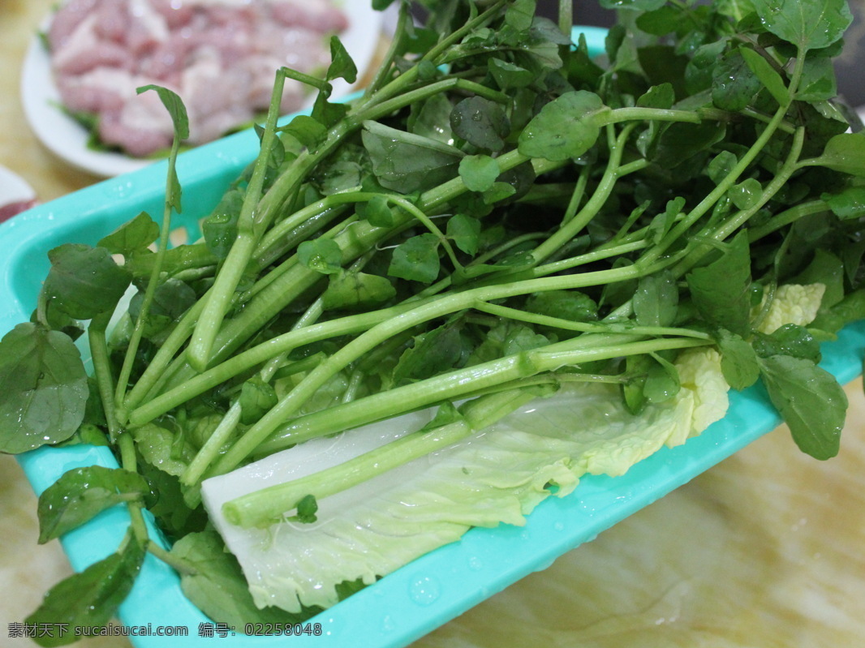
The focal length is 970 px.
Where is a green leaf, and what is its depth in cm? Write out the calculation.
Position in the image: (221, 584)
Edge pixels: (176, 541), (272, 624)
Apparent size = √((272 − 176)² + (624 − 541)²) = 127 px
Real size ≈ 3.4 cm
Depth = focal length × real size ÷ apparent size = 970 × 3.4 ÷ 127 = 26.0 cm
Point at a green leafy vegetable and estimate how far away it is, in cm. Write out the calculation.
Position in the image: (84, 497)
Edge pixels: (38, 517), (138, 474)
Apparent size = √((138 − 38)² + (517 − 474)²) = 109 px
Real size ≈ 2.8 cm
Depth = focal length × real size ÷ apparent size = 970 × 2.8 ÷ 109 = 24.9 cm
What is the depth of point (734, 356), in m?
0.284
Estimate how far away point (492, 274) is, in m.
0.297
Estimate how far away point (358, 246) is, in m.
0.293
